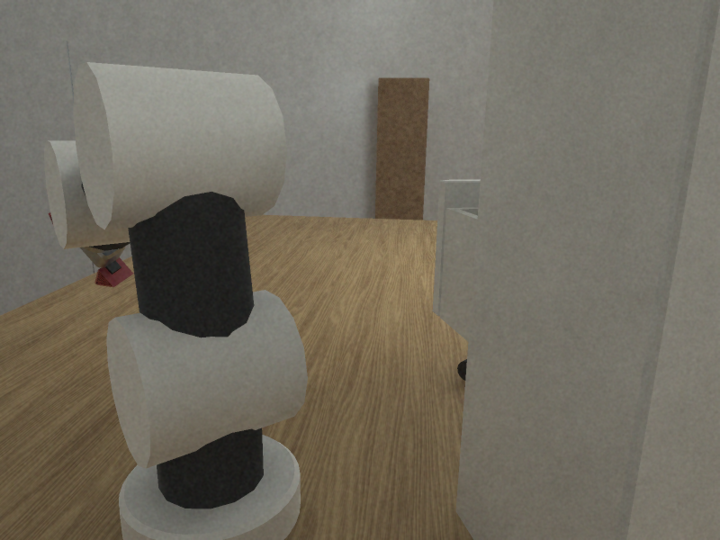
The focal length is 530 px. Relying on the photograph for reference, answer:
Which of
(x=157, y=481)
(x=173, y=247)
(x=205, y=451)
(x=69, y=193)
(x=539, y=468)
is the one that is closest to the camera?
(x=539, y=468)

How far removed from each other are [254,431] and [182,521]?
0.240 feet

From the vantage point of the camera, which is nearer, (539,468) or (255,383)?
(539,468)

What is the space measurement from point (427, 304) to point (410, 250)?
16.34 inches

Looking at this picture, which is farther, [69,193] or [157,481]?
[69,193]

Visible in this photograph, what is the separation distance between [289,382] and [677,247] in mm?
253

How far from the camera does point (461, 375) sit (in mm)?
647

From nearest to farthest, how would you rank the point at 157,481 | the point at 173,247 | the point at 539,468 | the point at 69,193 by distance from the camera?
1. the point at 539,468
2. the point at 173,247
3. the point at 157,481
4. the point at 69,193

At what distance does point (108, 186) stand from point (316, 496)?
290 mm

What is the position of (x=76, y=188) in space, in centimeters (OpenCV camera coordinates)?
(-24.9, -7.1, 46.9)

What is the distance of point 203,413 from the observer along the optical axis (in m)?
0.337

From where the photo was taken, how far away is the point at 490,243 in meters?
0.348

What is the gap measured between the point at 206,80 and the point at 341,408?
368 millimetres

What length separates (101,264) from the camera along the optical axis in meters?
0.640

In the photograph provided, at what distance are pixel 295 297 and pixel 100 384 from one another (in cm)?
38.6

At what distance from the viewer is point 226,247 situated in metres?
0.351

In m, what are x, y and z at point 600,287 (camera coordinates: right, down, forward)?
(0.112, 0.008, 0.250)

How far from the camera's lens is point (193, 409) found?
332 millimetres

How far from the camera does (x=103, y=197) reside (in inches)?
12.82

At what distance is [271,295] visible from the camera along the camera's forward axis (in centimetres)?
40.2

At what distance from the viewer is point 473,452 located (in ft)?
1.275

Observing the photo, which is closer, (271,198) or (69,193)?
(271,198)

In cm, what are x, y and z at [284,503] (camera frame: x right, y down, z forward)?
(-5.4, 16.8, 38.4)
